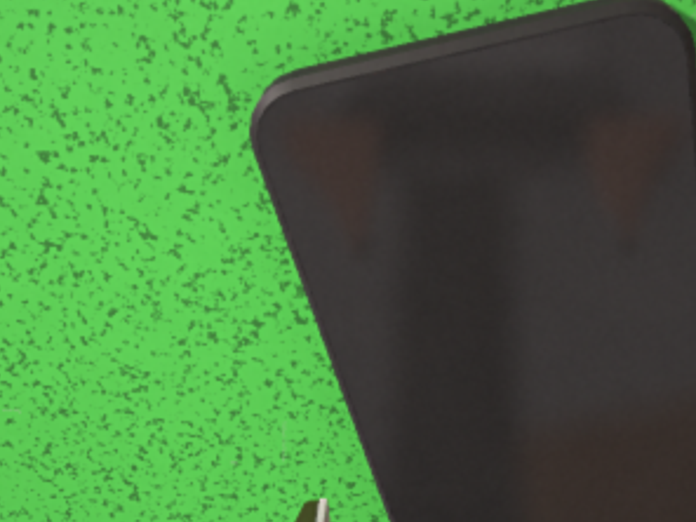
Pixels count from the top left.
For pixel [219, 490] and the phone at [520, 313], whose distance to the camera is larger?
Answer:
Pixel [219, 490].
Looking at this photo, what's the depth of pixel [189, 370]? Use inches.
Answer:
Approx. 7.4 inches.
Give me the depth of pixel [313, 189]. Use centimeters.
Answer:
Approx. 15.5 centimeters.
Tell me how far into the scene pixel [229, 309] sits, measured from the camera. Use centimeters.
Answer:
Approx. 18.0 centimeters.
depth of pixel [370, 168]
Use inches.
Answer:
Approx. 6.0 inches.
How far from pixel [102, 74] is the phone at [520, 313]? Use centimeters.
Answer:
Approx. 8.7 centimeters.
